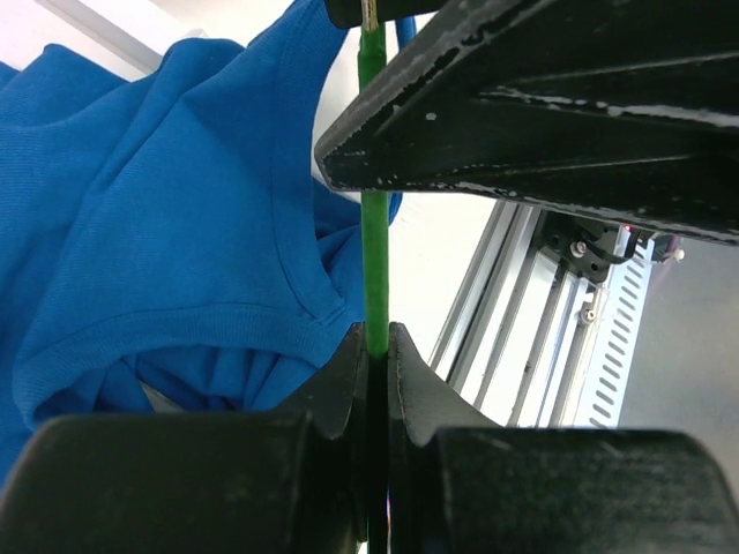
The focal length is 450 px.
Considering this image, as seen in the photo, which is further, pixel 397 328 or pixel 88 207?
pixel 88 207

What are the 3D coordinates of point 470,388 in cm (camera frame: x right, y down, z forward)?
(6.4, 7.4, 30.2)

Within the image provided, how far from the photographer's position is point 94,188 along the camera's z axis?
8.67 inches

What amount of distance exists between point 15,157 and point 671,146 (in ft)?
0.828

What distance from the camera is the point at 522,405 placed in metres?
0.311

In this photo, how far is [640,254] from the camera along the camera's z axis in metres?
0.398

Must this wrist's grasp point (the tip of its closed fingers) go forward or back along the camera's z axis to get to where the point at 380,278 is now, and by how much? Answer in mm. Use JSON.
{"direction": "back", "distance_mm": 40}

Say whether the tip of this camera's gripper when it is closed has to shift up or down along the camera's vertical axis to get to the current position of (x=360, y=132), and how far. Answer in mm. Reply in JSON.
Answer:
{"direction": "up", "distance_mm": 44}

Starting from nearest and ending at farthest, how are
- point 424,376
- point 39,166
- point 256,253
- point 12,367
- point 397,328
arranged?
point 424,376
point 397,328
point 12,367
point 39,166
point 256,253

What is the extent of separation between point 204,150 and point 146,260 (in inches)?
2.75

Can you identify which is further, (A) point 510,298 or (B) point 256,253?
(A) point 510,298

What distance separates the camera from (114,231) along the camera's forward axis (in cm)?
21.7

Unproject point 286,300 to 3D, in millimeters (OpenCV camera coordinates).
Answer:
(-50, 13, 253)

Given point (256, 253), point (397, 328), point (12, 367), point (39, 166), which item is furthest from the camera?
point (256, 253)

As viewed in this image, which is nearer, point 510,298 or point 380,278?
point 380,278

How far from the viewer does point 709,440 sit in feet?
1.189

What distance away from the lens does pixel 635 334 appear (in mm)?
368

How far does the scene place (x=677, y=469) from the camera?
0.031 meters

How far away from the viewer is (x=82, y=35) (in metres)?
0.271

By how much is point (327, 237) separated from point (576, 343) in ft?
0.683

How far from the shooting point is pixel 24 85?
22.2cm

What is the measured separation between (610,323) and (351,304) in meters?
0.229

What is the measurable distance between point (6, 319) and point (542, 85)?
0.223 meters

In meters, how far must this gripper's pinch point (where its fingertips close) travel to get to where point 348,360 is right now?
0.042

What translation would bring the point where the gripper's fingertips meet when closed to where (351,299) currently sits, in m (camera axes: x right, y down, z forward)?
(-0.015, -0.007, 0.109)

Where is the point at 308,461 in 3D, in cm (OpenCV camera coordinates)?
(-0.6, 1.6, 3.9)

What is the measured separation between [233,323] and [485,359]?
0.565 feet
